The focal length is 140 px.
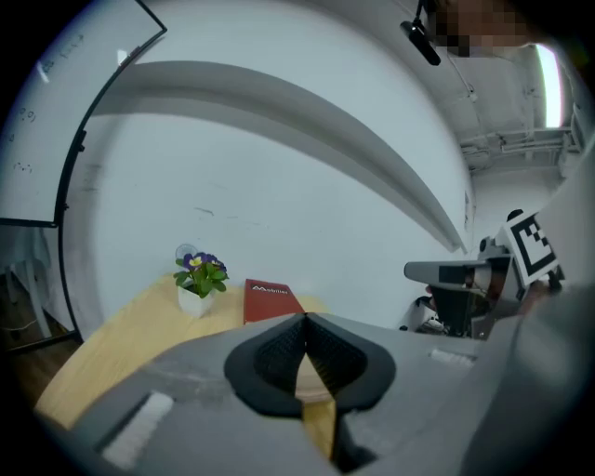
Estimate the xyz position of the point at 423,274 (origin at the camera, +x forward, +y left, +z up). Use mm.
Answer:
(142, -155, -44)

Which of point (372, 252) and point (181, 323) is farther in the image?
point (372, 252)

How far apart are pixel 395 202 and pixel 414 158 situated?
0.28 m

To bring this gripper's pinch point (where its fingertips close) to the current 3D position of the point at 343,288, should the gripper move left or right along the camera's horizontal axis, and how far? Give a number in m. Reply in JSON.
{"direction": "right", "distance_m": 0.205}

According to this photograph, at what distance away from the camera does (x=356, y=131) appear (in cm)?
47.4

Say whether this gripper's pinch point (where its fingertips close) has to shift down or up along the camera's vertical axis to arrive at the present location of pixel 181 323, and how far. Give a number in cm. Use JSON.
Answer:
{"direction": "down", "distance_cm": 11.9}

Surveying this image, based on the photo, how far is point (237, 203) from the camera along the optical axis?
0.46 m

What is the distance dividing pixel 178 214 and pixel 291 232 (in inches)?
16.38

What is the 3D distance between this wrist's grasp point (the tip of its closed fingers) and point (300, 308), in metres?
0.32

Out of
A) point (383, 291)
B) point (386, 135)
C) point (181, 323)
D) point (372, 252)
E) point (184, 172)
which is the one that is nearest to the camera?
point (181, 323)

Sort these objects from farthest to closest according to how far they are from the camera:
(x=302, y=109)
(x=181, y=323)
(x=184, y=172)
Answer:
(x=302, y=109), (x=184, y=172), (x=181, y=323)

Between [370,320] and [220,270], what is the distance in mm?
954

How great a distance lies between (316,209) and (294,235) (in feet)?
0.47

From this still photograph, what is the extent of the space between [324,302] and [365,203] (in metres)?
0.53

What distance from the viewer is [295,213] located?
53.5cm

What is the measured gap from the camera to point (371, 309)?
78.9 centimetres

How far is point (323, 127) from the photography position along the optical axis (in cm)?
50.5

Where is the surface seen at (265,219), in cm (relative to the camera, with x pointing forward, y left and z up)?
(49.7, 12.9, 7.4)

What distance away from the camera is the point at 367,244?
69.6cm

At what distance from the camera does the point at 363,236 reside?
26.56 inches

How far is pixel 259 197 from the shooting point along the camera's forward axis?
1.575 feet

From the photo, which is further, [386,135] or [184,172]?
[386,135]

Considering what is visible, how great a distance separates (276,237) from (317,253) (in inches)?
7.40

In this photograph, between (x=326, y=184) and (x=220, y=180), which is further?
(x=326, y=184)

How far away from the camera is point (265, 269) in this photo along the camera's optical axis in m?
0.52

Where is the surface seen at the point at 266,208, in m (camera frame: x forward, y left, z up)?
(0.494, 0.126, 0.114)

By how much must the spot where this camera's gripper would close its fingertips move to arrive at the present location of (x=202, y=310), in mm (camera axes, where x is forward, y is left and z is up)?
(140, 224, -102)
